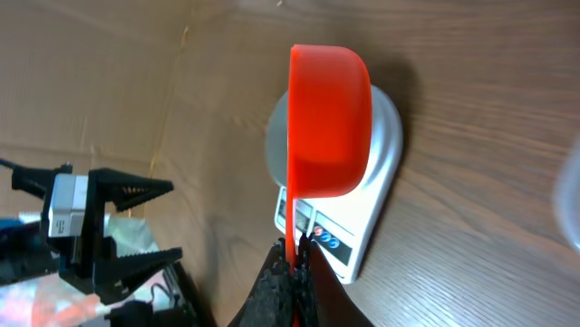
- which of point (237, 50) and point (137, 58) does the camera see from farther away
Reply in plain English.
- Probably point (137, 58).
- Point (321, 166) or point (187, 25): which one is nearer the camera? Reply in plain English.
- I'd say point (321, 166).
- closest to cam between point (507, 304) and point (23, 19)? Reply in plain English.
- Going with point (507, 304).
